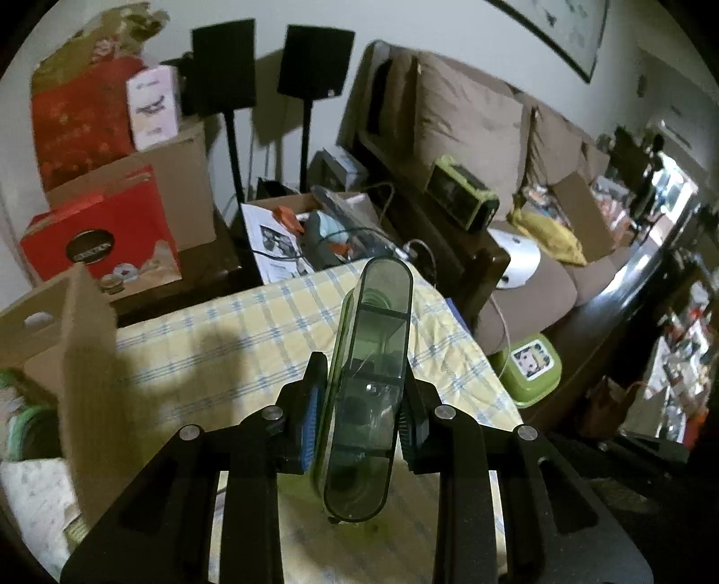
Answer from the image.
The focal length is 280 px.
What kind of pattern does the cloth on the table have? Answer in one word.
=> Plaid
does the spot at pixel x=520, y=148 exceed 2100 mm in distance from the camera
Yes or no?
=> No
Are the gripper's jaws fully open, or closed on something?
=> The gripper is closed around a greenish translucent case.
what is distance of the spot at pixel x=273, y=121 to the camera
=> 774 mm
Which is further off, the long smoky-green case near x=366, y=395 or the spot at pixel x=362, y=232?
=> The spot at pixel x=362, y=232
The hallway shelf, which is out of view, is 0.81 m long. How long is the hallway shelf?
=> 0.81 m long
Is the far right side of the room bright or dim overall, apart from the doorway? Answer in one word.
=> Dim
